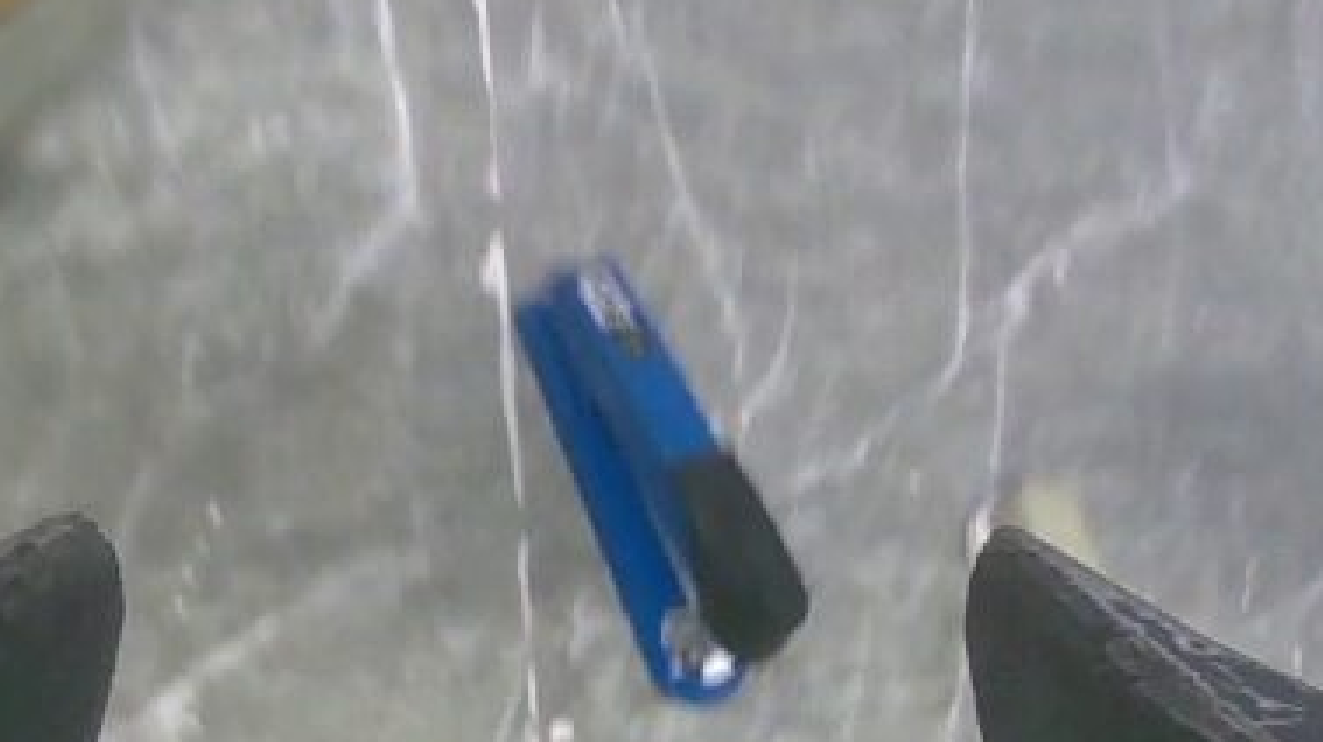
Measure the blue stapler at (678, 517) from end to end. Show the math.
Physical size ≈ 14.4 cm
Edges: (567, 267), (745, 667)
Size in pixels = √((745 − 567)² + (667 − 267)²) = 438 px
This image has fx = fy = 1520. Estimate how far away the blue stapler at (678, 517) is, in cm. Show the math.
Distance = focal length × physical size ÷ size in pixels = 1520 × 14.4 ÷ 438 = 50.0 cm
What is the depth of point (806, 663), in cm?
52.9
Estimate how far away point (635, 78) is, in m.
0.604
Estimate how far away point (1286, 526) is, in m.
0.649
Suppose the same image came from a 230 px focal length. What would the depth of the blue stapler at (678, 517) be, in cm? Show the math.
Distance = focal length × physical size ÷ size in pixels = 230 × 14.4 ÷ 438 = 7.6 cm
